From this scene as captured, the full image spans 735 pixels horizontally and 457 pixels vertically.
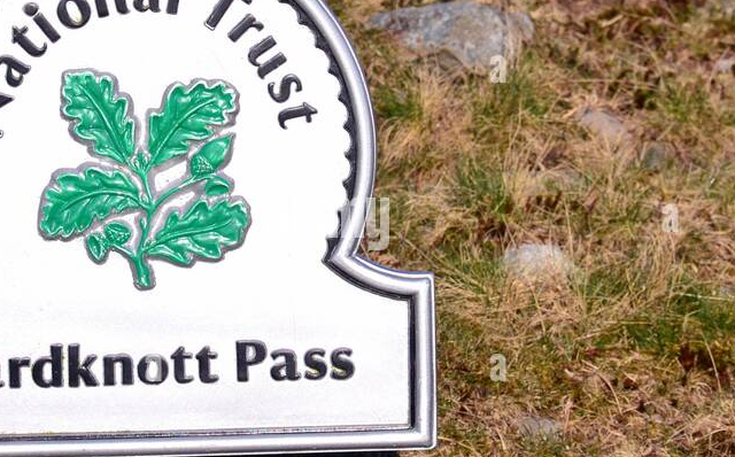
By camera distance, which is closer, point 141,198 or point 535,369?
point 141,198

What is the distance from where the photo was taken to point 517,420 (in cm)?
602

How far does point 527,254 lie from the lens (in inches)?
264

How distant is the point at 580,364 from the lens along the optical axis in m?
6.26

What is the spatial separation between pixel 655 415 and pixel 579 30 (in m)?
2.91

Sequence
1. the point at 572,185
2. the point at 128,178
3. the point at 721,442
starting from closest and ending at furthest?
the point at 128,178 → the point at 721,442 → the point at 572,185

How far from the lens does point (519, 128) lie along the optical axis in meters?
7.35

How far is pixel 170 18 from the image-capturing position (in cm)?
430

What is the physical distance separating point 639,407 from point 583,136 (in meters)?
1.86

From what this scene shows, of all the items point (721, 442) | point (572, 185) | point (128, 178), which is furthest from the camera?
point (572, 185)

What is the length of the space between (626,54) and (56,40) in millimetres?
4552

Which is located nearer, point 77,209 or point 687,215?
point 77,209

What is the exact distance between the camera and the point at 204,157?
429 centimetres

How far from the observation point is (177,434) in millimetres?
4339

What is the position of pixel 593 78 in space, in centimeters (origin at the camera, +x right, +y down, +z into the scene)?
(129, -86, 783)

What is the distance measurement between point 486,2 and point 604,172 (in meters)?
1.64

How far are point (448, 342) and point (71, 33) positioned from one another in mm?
2665

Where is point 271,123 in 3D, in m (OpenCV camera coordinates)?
(-0.31, -0.34, 4.35)

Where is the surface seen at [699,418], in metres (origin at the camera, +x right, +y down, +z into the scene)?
(1.48, 0.85, 6.06)

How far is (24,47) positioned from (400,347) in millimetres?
1536

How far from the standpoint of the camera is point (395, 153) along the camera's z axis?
713 cm

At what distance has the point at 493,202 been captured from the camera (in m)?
6.91
